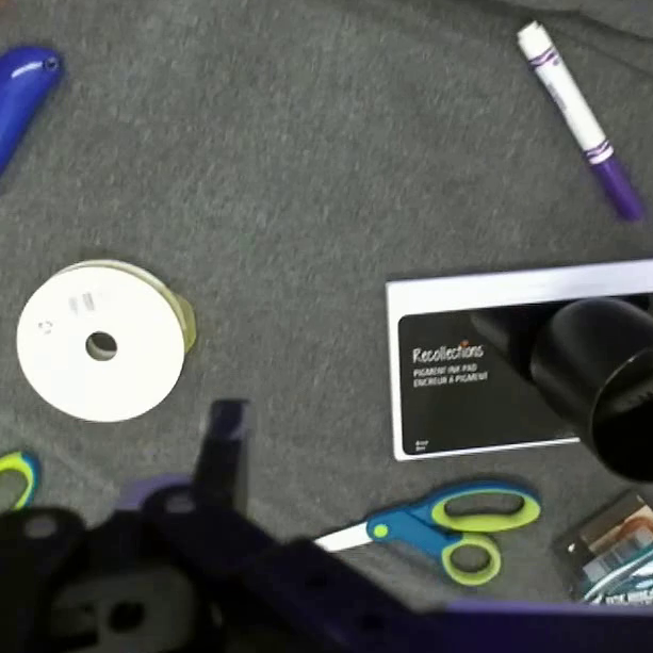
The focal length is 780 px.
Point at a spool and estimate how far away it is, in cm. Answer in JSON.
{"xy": [108, 324], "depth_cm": 47.5}
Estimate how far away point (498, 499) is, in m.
0.556
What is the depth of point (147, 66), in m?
0.448
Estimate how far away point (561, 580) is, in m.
0.587
